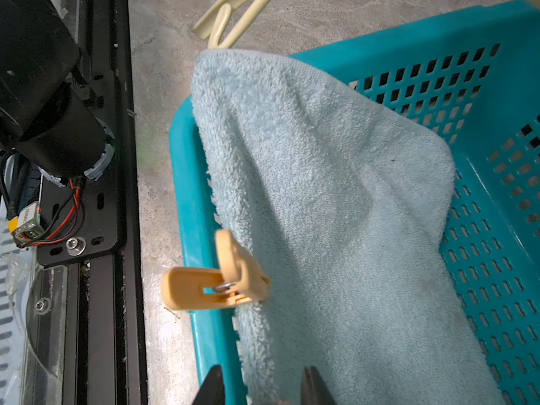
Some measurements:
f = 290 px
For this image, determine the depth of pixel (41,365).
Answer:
Approximately 201 mm.
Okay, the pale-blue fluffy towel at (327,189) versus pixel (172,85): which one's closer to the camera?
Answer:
The pale-blue fluffy towel at (327,189).
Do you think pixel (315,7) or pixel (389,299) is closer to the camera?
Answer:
Pixel (389,299).
